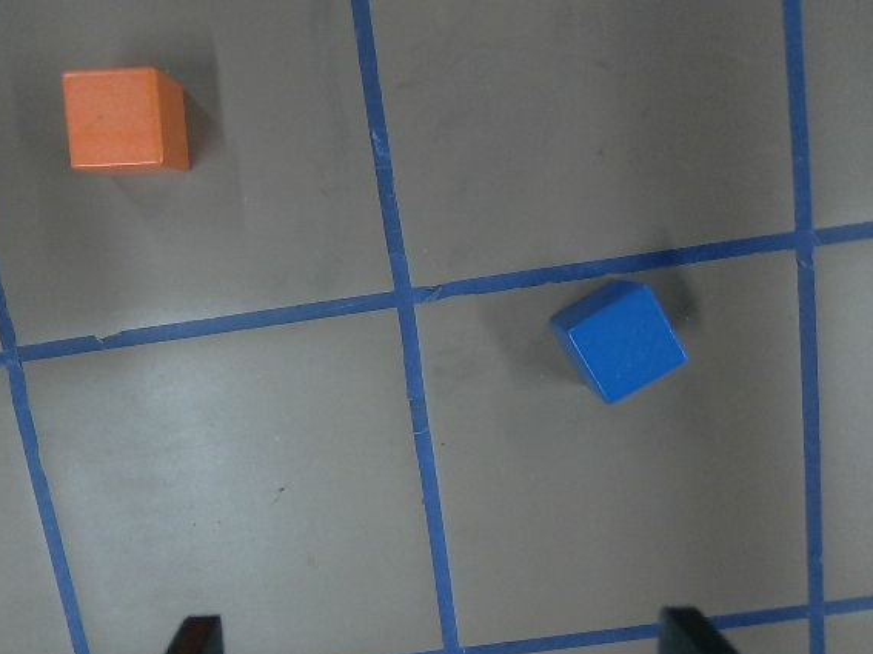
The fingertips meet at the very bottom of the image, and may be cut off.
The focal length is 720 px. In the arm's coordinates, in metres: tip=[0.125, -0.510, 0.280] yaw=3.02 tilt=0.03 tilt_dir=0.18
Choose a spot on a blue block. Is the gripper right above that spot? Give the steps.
Blue block: pixel (618, 337)
Where the gripper would land: (416, 408)
Gap right in the picture ≈ 0.108 m
Gap up in the picture ≈ 0.045 m
Picture right, in the arm's axes = (cos(yaw), sin(yaw)) = (cos(3.02), sin(3.02)) = (-0.993, 0.121)
Picture up, in the arm's axes = (-sin(yaw), cos(yaw)) = (-0.121, -0.993)
Move = gap right × picture right + gap up × picture up = 0.108 × (-0.993, 0.121) + 0.045 × (-0.121, -0.993) = (-0.113, -0.032) m
Target = tip + move = (0.125, -0.510) + (-0.113, -0.032) = (0.012, -0.542) m
Distance to move = √((-0.113)² + (-0.032)²) = 0.117 m
Lined up (within 0.02 m)? 0.117 ≥ 0.02, so no
